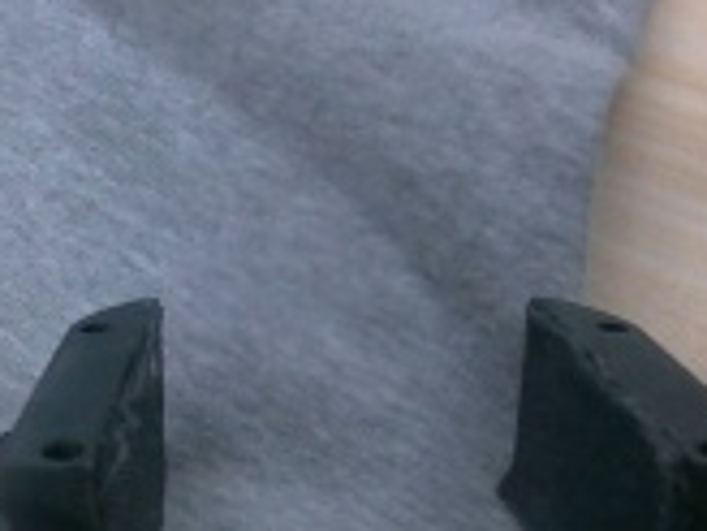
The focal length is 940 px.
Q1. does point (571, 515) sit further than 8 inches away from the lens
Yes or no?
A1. no

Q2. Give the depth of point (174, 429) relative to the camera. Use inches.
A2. 3.9 inches

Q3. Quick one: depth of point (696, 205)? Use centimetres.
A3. 13.7 centimetres

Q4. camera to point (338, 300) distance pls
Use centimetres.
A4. 10.8 centimetres

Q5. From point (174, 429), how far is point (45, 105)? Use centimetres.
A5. 6.0 centimetres

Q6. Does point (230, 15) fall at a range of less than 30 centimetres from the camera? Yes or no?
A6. yes

